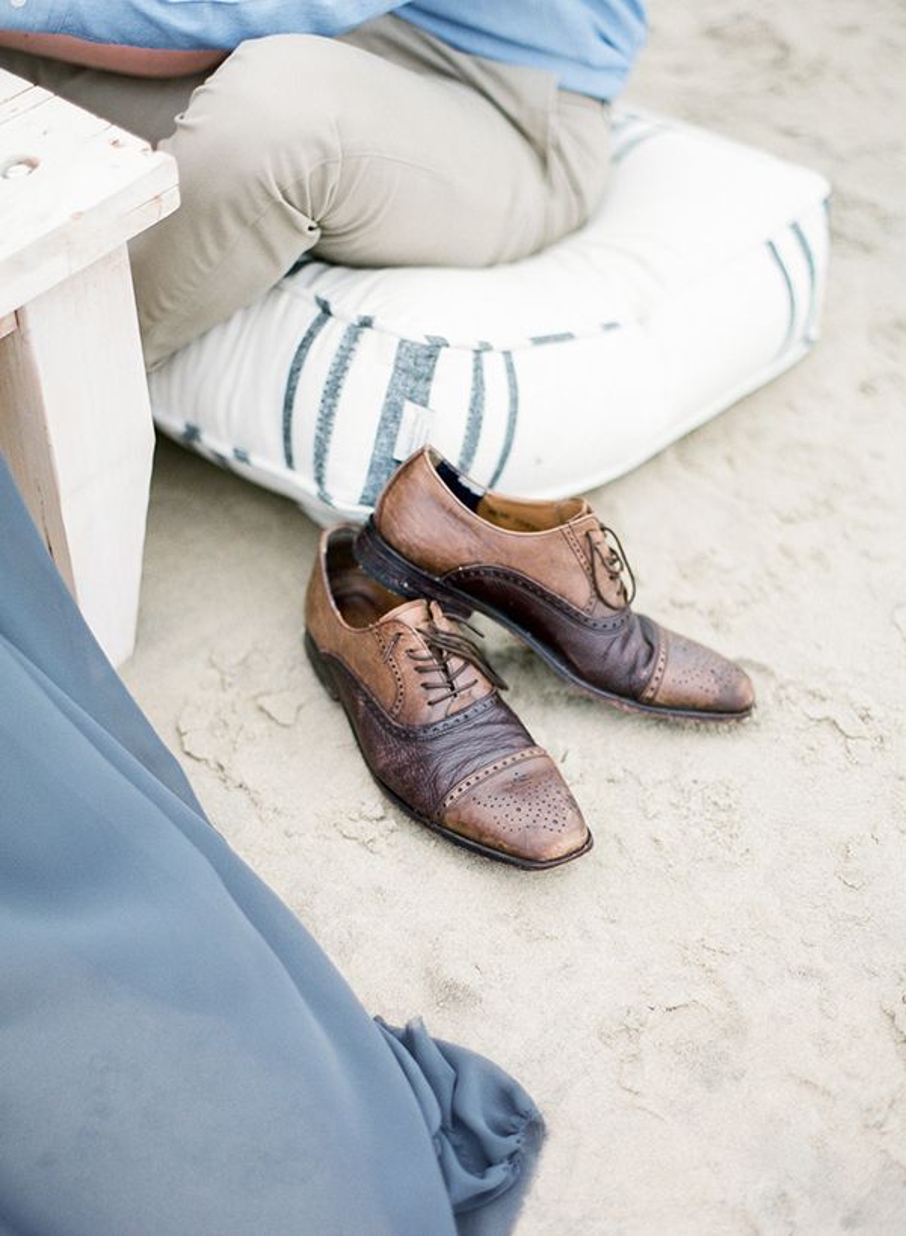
In the real scene, the brown leather dress shoe at column 542, row 590 and the striped floor cushion at column 523, row 337 are separated by 0.6 feet, point to point.
The brown leather dress shoe at column 542, row 590 has a width of 0.3 feet.
Along its longest axis, the brown leather dress shoe at column 542, row 590 measures 0.9 feet.
In this image, the depth of the brown leather dress shoe at column 542, row 590 is roughly 4.5 feet.
